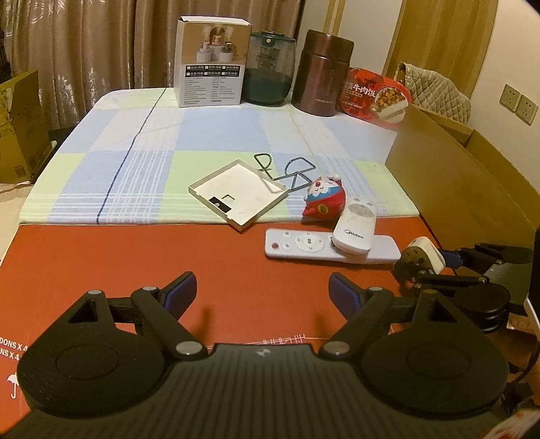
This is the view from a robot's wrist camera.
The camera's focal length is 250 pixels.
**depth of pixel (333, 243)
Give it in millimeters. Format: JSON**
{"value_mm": 249}

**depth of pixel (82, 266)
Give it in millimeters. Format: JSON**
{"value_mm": 195}

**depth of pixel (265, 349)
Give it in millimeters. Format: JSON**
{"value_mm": 61}

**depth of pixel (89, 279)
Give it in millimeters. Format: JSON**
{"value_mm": 188}

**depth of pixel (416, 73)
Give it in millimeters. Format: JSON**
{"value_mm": 550}

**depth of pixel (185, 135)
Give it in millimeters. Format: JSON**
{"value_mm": 381}

